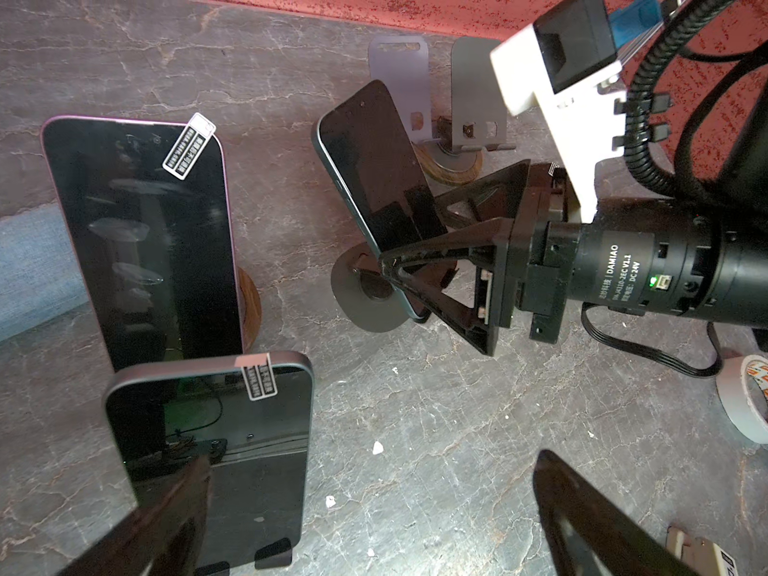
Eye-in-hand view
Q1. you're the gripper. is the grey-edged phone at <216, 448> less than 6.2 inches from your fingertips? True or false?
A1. True

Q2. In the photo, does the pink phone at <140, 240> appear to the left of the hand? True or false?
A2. True

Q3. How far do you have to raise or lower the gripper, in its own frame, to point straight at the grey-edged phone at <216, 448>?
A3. Down by 1.1 inches

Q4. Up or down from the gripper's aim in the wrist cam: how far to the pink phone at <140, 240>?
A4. Up by 1.3 inches

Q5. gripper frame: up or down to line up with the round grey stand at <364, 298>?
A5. Down

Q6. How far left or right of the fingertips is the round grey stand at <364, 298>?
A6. Left by 0.2 inches

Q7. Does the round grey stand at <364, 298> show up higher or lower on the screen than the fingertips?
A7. Higher

